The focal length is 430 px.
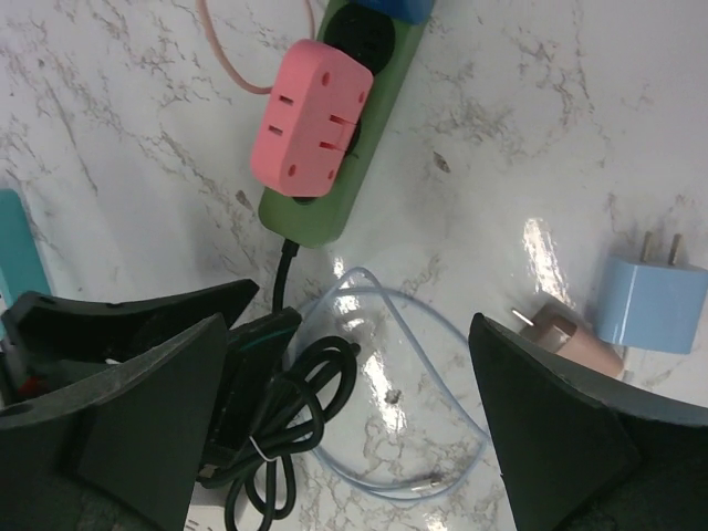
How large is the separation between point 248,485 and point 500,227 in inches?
10.04

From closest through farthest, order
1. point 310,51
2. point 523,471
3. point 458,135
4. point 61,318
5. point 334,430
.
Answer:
point 523,471 → point 310,51 → point 61,318 → point 458,135 → point 334,430

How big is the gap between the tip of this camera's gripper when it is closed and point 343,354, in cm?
10.9

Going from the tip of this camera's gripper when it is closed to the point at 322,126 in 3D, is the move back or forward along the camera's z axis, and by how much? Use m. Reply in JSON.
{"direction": "forward", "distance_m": 0.040}

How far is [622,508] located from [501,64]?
8.63 inches

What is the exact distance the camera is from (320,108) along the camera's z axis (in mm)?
182

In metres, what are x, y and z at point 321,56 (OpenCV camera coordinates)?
(-0.012, -0.082, 0.167)

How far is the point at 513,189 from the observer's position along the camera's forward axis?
0.784 feet

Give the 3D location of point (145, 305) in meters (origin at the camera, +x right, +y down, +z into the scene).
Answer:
(-0.114, 0.022, 0.238)

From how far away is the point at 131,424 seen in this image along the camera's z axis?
0.086 meters

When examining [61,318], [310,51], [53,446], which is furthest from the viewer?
[61,318]

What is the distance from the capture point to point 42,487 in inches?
2.45

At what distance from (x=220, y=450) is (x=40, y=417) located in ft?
0.533

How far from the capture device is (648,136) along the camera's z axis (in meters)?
0.217

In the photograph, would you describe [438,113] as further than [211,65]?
No

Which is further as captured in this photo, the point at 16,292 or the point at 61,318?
the point at 16,292

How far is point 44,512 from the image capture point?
0.065 meters

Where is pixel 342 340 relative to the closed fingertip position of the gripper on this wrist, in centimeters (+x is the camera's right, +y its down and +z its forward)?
(-0.4, 2.3, 10.7)

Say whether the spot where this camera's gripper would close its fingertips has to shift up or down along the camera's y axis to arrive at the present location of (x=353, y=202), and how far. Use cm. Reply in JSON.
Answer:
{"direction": "up", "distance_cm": 5.9}

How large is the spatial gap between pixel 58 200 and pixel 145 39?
14.1 centimetres

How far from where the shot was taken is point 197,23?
0.268m

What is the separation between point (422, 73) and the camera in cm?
23.9

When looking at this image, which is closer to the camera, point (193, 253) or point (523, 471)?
point (523, 471)

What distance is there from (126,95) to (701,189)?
0.347 meters

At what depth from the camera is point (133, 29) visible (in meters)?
0.280

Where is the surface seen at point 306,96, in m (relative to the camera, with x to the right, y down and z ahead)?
(-0.018, -0.067, 0.170)

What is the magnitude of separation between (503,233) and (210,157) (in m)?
0.191
